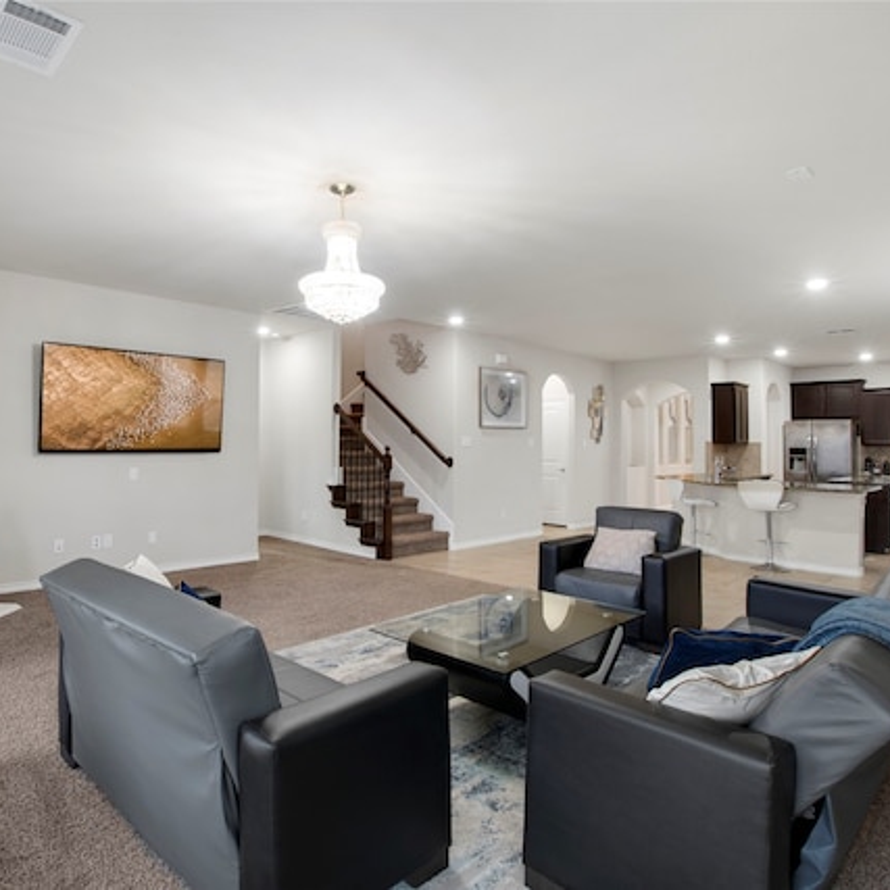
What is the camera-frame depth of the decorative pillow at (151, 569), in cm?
260.4
